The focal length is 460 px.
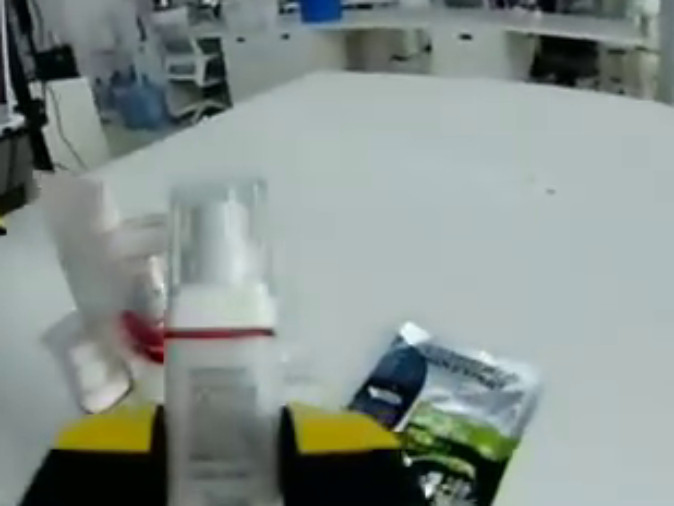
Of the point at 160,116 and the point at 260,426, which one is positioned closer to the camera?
the point at 260,426

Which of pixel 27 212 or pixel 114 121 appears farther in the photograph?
pixel 114 121

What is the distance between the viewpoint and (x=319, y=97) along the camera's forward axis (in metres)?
0.973

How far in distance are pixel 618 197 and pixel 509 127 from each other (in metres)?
0.277

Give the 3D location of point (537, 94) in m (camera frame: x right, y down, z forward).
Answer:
(0.443, -0.314, 0.872)

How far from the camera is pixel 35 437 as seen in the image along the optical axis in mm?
260

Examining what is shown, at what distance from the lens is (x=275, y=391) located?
0.108m

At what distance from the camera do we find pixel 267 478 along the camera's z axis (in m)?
0.100

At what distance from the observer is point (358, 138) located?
0.727 metres

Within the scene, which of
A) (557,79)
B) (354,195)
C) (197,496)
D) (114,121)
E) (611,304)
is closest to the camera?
(197,496)

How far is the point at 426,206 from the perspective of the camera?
1.697ft

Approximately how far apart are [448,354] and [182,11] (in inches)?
149.03

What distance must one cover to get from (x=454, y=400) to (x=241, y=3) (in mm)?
3278

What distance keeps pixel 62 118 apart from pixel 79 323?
2.085m

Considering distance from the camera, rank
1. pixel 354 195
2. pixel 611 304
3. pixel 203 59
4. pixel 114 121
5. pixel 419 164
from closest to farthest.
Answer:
pixel 611 304 → pixel 354 195 → pixel 419 164 → pixel 203 59 → pixel 114 121

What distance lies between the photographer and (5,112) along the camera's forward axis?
58.4cm

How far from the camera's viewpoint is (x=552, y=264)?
1.309ft

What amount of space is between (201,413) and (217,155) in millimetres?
672

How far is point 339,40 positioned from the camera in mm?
2895

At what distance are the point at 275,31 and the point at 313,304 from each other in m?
2.804

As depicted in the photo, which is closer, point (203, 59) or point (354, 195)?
point (354, 195)

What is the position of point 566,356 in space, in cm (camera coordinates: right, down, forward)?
(17.4, 7.9, 30.7)

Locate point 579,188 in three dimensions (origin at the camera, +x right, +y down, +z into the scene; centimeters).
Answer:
(31.0, -7.0, 51.8)
